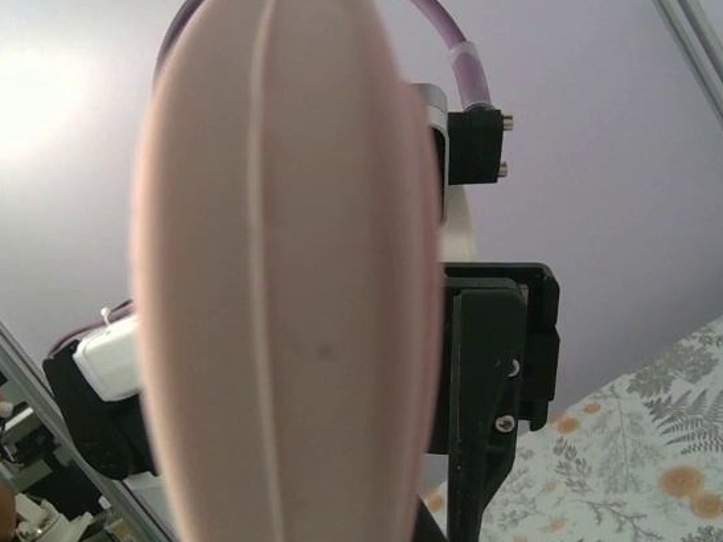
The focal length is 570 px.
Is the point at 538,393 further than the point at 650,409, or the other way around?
the point at 650,409

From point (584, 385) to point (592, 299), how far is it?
0.428ft

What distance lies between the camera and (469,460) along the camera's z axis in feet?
0.490

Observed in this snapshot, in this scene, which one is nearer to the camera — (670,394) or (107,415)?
(107,415)

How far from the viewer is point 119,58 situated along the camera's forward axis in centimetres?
72.1

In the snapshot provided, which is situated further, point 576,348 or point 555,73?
point 576,348

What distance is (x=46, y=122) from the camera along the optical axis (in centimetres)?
73.0

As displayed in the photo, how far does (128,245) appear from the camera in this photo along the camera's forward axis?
2.545 ft

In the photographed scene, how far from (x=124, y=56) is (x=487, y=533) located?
2.469 ft

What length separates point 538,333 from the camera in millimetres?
211

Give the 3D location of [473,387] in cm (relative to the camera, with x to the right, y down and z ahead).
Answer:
(3.1, 3.3, 16.4)

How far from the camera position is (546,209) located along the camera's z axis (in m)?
0.810

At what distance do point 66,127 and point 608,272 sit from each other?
2.559ft

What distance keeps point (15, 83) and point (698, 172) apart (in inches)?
36.81

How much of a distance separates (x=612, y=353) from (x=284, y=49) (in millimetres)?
880

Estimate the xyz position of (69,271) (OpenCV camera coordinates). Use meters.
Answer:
(-0.421, 0.001, 0.778)

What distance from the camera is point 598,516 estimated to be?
8.7 cm

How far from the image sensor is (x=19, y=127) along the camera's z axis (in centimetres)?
72.8

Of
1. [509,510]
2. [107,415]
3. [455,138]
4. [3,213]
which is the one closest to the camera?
[455,138]

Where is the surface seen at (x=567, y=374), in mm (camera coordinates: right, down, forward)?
(299, 152, 865)

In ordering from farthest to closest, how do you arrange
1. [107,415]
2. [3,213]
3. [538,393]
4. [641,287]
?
1. [641,287]
2. [3,213]
3. [107,415]
4. [538,393]

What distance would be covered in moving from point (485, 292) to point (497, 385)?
0.027 m

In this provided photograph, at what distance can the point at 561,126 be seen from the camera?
2.581 feet
